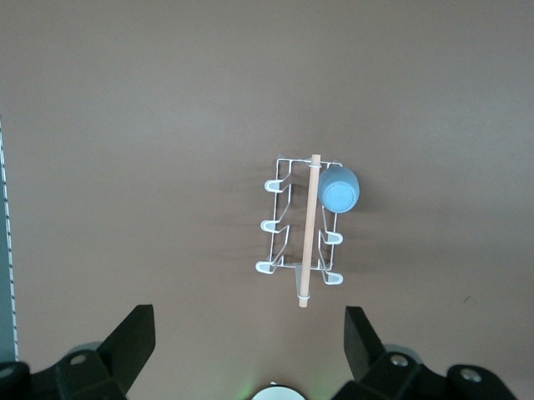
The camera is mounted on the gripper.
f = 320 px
required lateral move for the light blue cup at (338, 192):
Right.
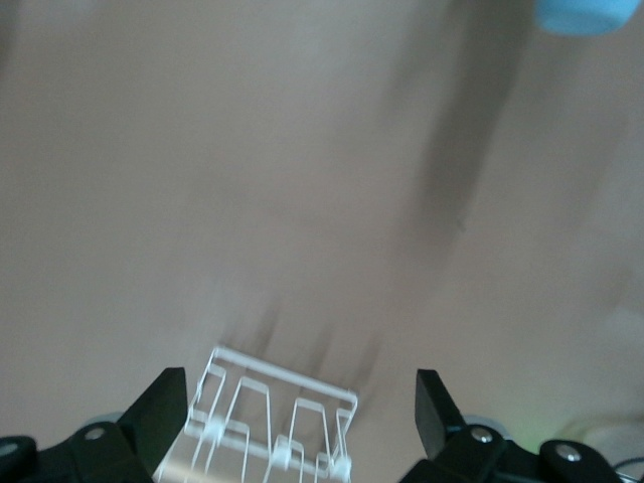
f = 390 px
required lateral move for the light blue cup at (561, 17):
Right.
